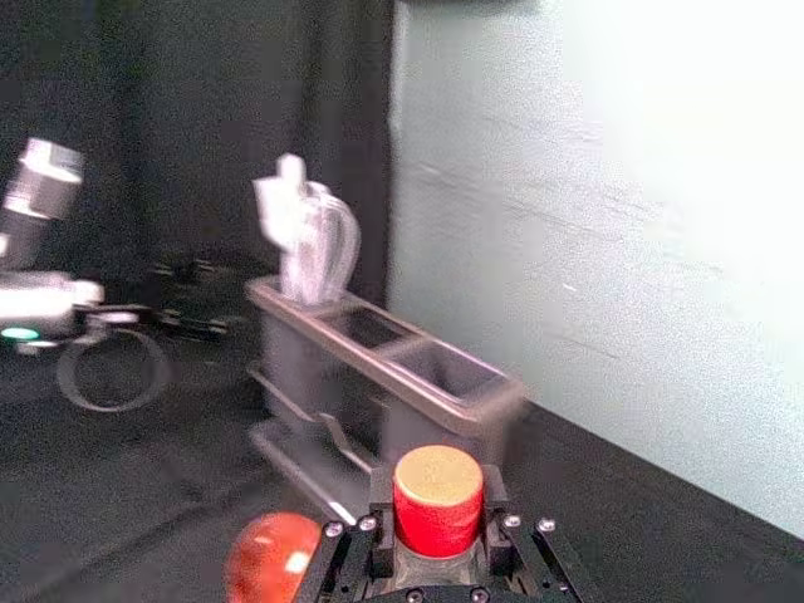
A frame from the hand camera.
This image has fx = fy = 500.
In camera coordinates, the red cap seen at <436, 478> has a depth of 139 millimeters.
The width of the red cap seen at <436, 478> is 24 millimeters.
